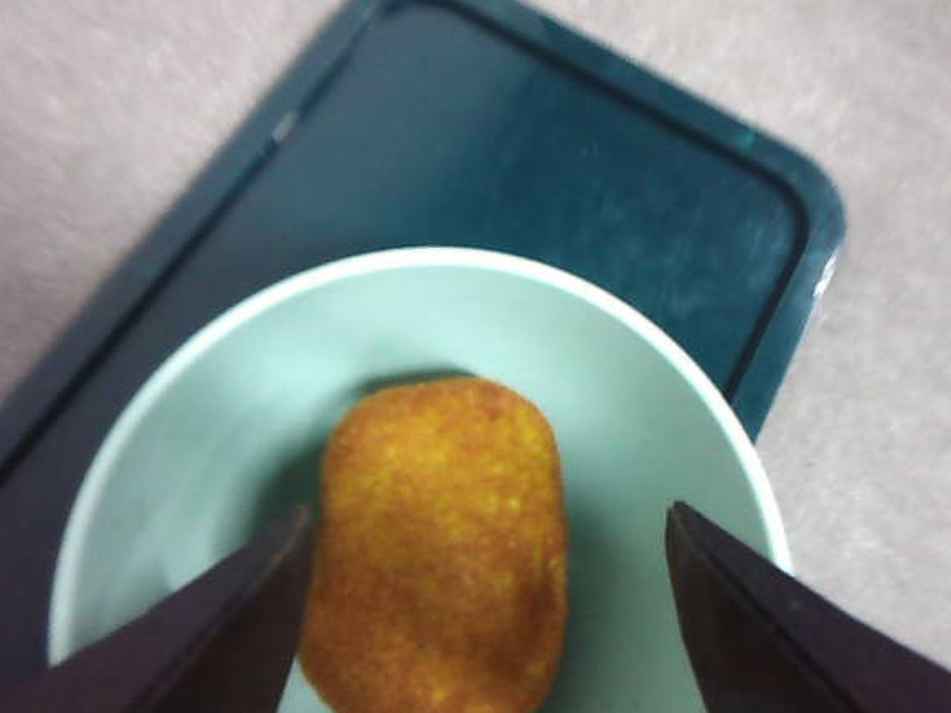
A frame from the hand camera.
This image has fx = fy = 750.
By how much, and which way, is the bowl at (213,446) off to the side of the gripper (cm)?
5.8 left

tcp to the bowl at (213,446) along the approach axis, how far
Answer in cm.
3.2

